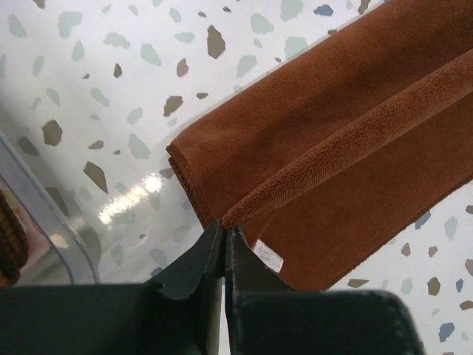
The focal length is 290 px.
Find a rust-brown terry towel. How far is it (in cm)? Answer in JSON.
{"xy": [332, 153], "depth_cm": 14.2}
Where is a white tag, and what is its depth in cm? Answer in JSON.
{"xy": [263, 251], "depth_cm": 22.2}
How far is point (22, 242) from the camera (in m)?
0.169
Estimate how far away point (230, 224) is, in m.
0.135
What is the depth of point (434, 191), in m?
0.239
